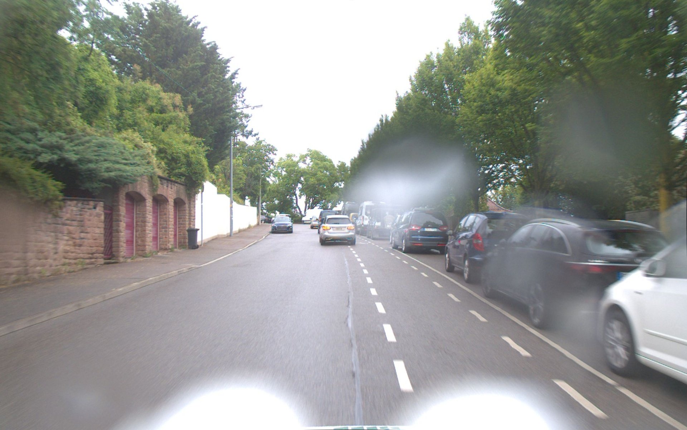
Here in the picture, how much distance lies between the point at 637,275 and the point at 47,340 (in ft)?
22.7

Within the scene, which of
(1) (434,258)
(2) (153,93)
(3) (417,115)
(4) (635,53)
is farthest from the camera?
(2) (153,93)

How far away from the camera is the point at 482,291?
11.9 m

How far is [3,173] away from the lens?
39.4 ft

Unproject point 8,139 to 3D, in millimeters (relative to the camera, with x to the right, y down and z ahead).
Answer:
(-8866, -1774, 15054)

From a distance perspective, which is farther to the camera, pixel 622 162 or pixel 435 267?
pixel 435 267

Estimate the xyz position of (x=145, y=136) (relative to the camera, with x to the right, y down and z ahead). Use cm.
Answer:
(-894, -314, 2539)

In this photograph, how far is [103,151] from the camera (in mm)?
17230

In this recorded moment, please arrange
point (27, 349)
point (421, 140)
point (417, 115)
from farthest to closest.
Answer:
1. point (421, 140)
2. point (417, 115)
3. point (27, 349)

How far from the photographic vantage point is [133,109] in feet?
85.0

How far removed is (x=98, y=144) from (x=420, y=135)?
11942mm

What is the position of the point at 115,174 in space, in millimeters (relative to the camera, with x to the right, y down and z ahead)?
(-6663, -1011, 16439)

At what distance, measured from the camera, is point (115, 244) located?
18.3m

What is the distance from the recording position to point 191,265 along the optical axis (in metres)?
17.9

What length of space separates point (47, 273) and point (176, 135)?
15.0 m

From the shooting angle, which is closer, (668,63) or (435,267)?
(668,63)

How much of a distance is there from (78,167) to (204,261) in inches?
221

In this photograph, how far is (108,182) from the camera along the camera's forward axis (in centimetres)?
1839

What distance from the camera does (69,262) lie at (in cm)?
1492

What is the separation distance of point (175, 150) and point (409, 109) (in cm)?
1080

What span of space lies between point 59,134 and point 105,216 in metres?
3.00

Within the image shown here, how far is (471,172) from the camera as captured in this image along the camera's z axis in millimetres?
22361

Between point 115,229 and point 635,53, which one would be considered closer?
point 635,53
